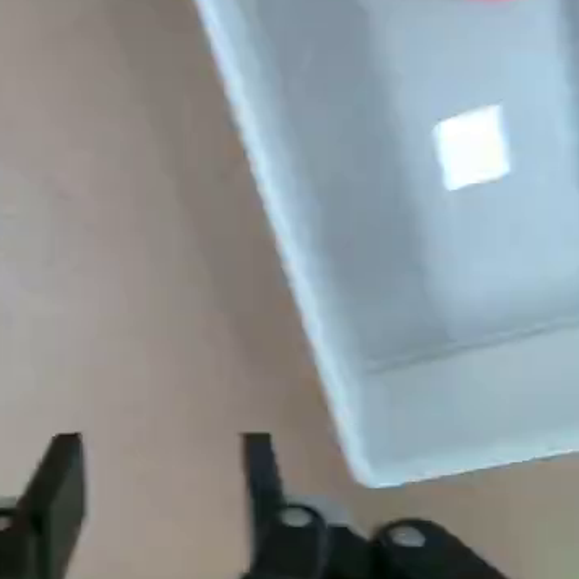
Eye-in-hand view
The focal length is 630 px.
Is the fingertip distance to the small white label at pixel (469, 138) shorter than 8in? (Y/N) N.
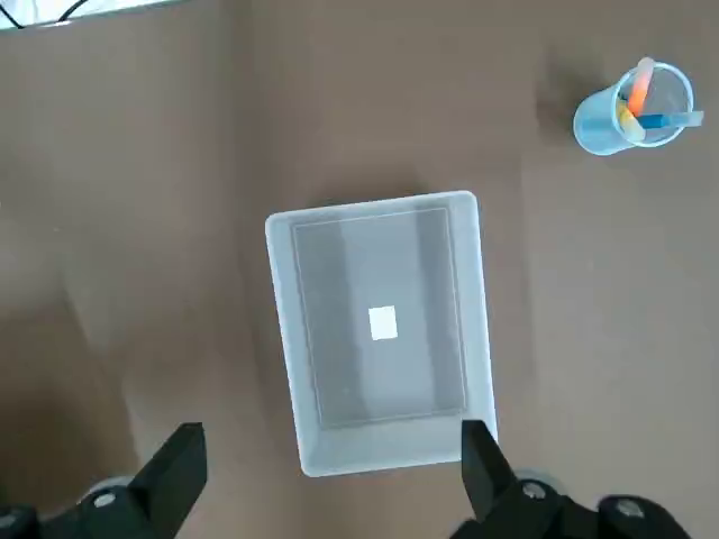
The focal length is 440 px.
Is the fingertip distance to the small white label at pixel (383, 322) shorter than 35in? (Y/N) Y.
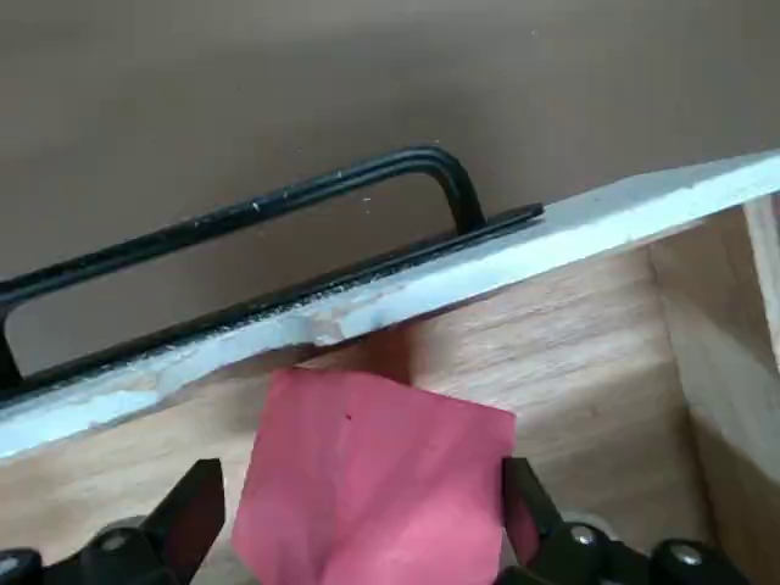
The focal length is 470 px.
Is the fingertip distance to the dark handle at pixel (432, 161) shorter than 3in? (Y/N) N.
